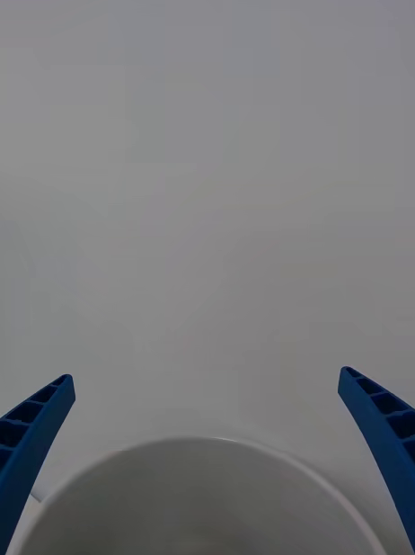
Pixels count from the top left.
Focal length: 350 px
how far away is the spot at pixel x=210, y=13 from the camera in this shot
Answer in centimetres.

29.6

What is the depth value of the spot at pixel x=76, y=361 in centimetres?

42.3

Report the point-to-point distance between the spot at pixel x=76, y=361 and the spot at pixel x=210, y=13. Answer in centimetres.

38.3

